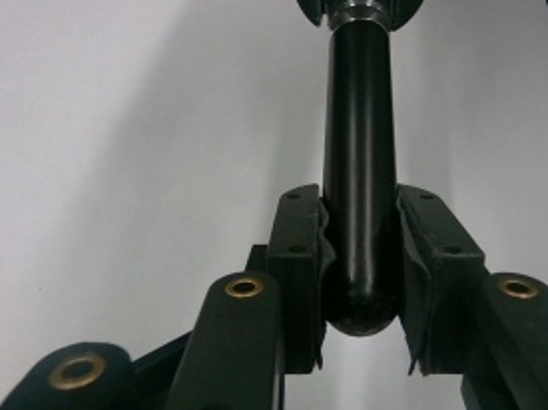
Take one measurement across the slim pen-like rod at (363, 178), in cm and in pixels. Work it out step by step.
Real span ≈ 1.8 cm
Endpoints: (323, 178), (395, 178)
Apparent span = 395 − 323 = 72 px
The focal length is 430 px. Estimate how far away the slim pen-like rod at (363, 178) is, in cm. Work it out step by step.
Depth = focal length × real span ÷ apparent span = 430 × 1.8 ÷ 72 = 10.8 cm
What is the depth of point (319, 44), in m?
0.248
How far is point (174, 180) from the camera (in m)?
0.185
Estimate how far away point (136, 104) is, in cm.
21.3
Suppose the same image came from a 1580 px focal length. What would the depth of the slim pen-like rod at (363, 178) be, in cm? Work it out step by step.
Depth = focal length × real span ÷ apparent span = 1580 × 1.8 ÷ 72 = 39.5 cm
